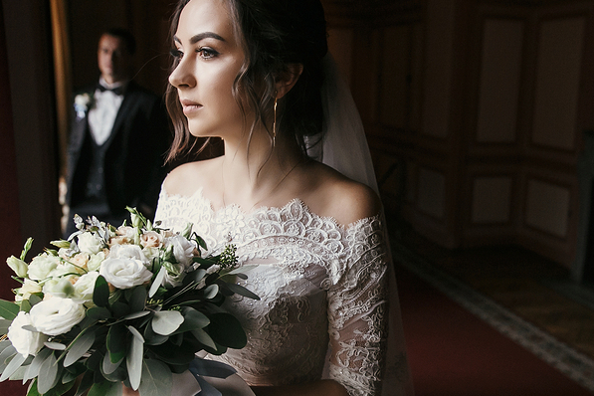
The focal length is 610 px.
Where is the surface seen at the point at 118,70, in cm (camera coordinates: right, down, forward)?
(-98, -71, 354)

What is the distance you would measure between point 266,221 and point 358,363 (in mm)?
348

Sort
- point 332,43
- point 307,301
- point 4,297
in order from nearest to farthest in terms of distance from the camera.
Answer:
point 307,301
point 4,297
point 332,43

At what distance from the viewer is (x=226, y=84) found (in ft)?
4.04

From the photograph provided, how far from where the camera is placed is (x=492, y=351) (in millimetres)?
3788

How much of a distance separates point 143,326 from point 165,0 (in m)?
6.89

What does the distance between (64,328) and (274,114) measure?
2.06ft

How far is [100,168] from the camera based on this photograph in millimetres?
3418

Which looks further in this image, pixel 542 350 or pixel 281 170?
pixel 542 350

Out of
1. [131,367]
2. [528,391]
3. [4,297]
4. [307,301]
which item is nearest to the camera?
[131,367]

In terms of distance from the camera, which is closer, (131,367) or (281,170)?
(131,367)

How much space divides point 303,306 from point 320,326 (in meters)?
0.09

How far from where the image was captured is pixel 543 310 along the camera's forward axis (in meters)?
4.44

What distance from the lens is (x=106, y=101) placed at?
11.6ft

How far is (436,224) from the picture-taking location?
6.57m

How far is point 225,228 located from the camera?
4.31 feet

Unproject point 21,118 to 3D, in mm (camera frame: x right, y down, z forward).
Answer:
(-932, -268, 2191)

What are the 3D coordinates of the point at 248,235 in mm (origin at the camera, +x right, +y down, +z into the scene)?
(-100, 78, 1286)

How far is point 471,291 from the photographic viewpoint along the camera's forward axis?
4871 millimetres

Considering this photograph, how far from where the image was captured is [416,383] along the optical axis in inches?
134

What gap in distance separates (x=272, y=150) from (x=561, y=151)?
5.01m

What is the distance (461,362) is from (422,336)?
427mm
